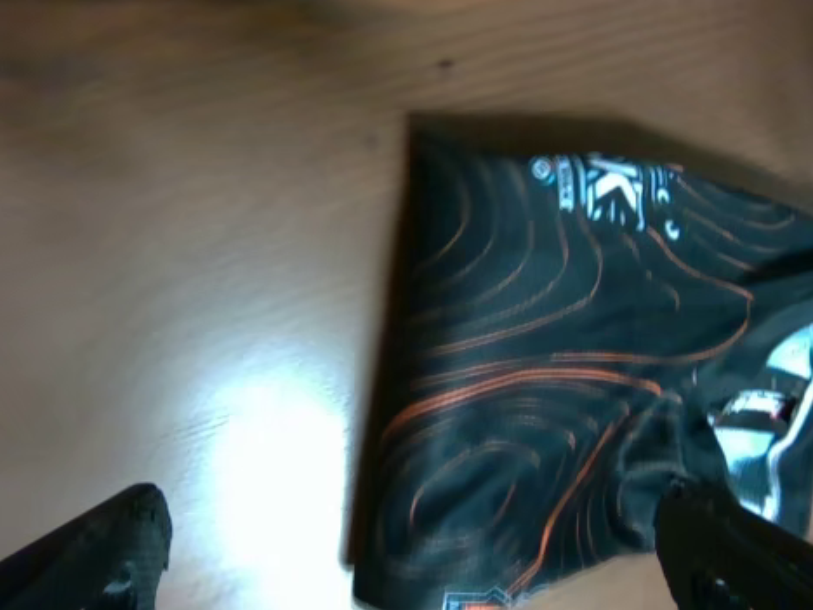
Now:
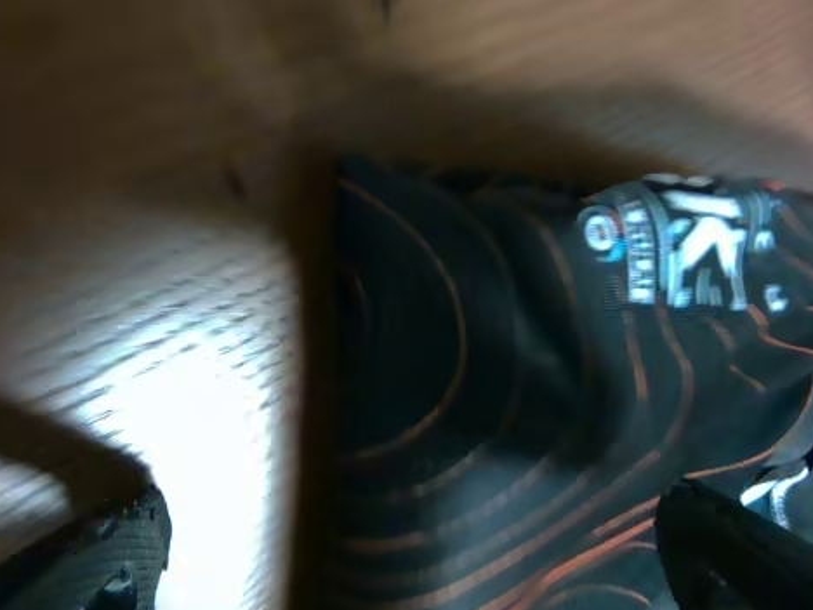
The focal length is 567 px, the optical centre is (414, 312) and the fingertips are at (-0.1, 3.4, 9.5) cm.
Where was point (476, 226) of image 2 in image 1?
[476, 158]
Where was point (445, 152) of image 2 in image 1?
[478, 140]
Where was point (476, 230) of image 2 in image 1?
[475, 160]
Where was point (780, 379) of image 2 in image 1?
[697, 296]
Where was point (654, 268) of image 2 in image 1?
[574, 191]
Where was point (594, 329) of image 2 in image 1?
[538, 219]
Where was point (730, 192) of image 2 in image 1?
[634, 163]
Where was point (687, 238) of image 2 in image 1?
[598, 180]
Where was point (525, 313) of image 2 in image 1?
[499, 204]
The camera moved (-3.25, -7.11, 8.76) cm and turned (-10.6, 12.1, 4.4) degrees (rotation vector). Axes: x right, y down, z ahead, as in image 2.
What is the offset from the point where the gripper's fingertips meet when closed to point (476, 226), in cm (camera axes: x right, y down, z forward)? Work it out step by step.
Same point in image 1: (476, 158)
Lens distortion: small
With the camera's turn undone = (476, 158) rotated by (10.6, -12.1, -4.4) degrees = (339, 37)
Disparity in y = 37 - 226 = -189 px
Pixels from centre = 37 - 312 = -275 px
Depth = (focal length * move down - pixels from centre * move ahead) / disparity = (567 * (-7.11) - (-275) * 8.76) / (-189) = (-4031.37 - (-2409)) / (-189) = -1622.37 / (-189) = 8.6 cm
Right of the camera = (x - centre x) * depth / focal length = (476 - 414) * 8.6 / 567 = 0.9 cm
Down from the camera = (y - centre y) * depth / focal length = (226 - 312) * 8.6 / 567 = -1.3 cm
Offset = (right, down, depth) - fingertips = (0.9, -1.3, 8.6) - (-0.1, 3.4, 9.5) = (1.0, -4.7, -0.9) cm
Between the fingers? no
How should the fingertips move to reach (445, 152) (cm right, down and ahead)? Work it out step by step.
Same point in image 1: (478, 140)
Lens distortion: small
With the camera's turn undone = (478, 140) rotated by (10.6, -12.1, -4.4) degrees = (339, 17)
Disparity in y = 17 - 152 = -135 px
Pixels from centre = 17 - 312 = -295 px
Depth = (focal length * move down - pixels from centre * move ahead) / disparity = (567 * (-7.11) - (-295) * 8.76) / (-135) = (-4031.37 - (-2584.2)) / (-135) = -1447.17 / (-135) = 10.7 cm
Right of the camera = (x - centre x) * depth / focal length = (445 - 414) * 10.7 / 567 = 0.6 cm
Down from the camera = (y - centre y) * depth / focal length = (152 - 312) * 10.7 / 567 = -3.0 cm
Offset = (right, down, depth) - fingertips = (0.6, -3.0, 10.7) - (-0.1, 3.4, 9.5) = (0.7, -6.4, 1.2) cm
Between the fingers? no
